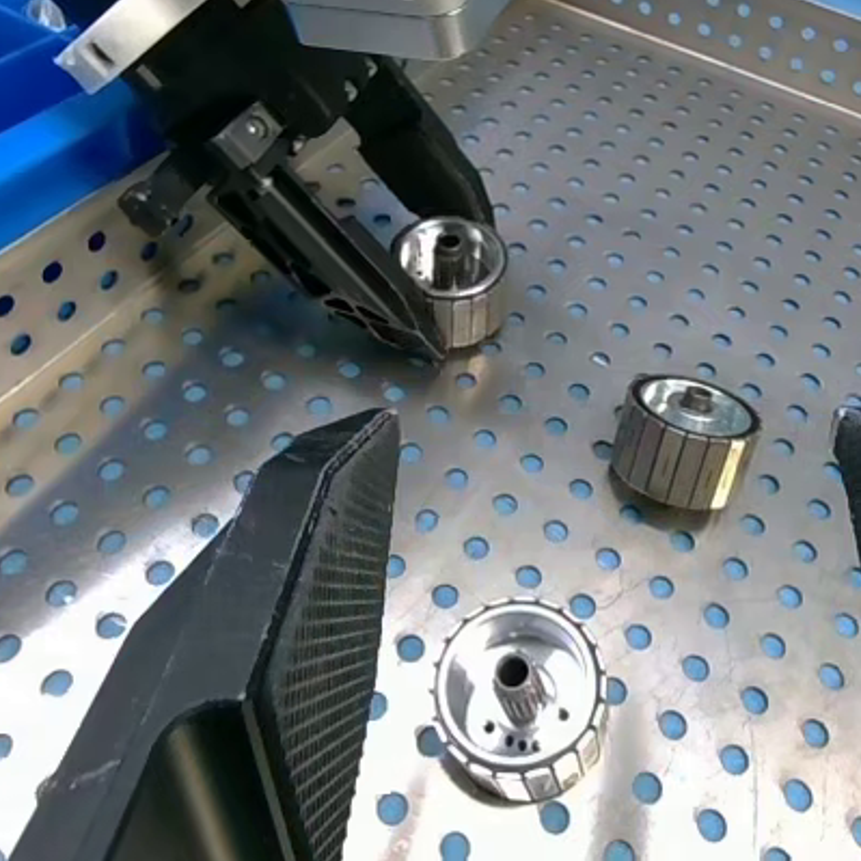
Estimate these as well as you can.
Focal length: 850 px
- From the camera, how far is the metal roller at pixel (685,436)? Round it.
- 8 inches
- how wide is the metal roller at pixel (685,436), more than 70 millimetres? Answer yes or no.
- no
